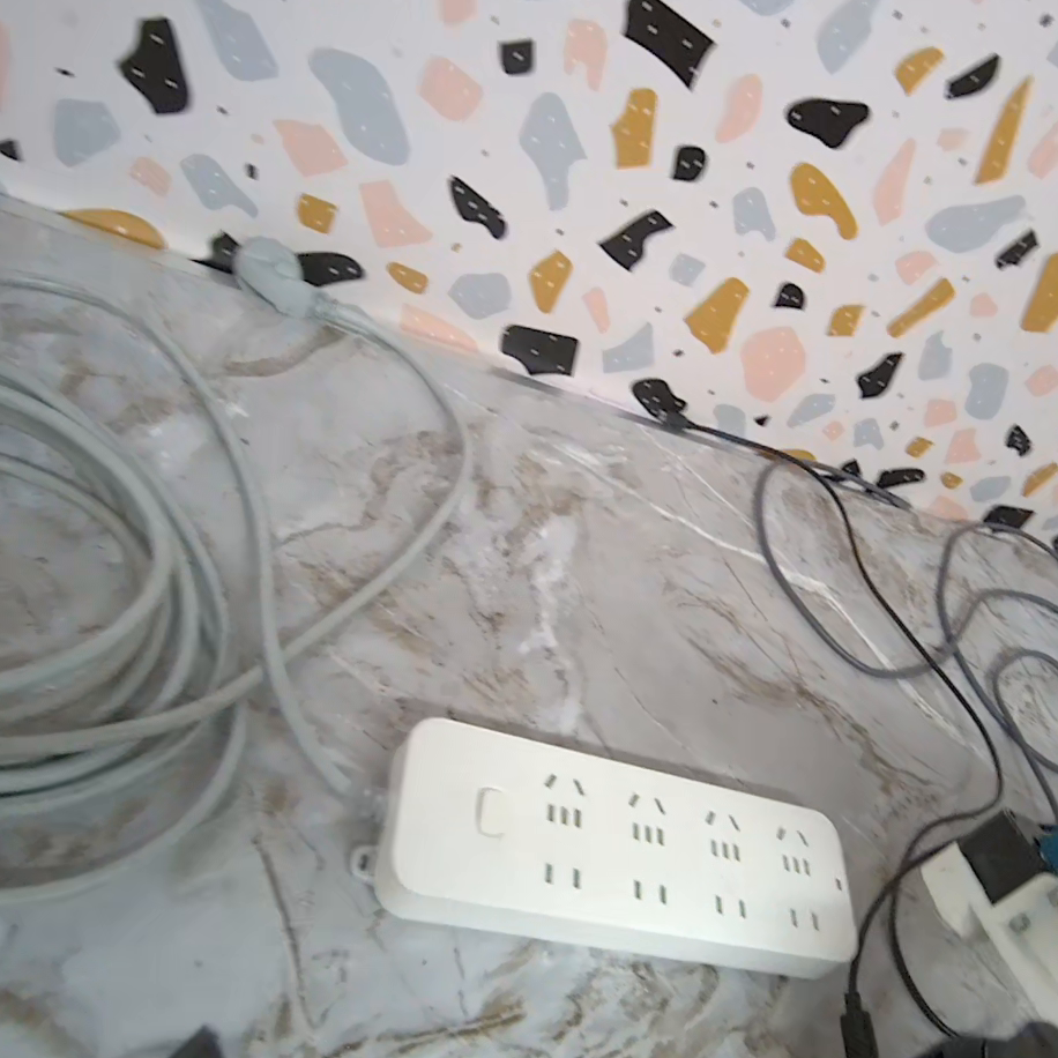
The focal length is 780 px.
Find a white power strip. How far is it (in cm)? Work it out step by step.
Position in the image: (539, 841)
Edges: (605, 947), (642, 769)
Apparent size = sqrt((642 - 605)^2 + (947 - 769)^2) = 182 px
True size ≈ 7.7 cm
Depth = focal length * true size / apparent size = 780 * 7.7 / 182 = 33.0 cm
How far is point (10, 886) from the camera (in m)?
0.255
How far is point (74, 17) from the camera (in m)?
0.355
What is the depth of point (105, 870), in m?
0.265
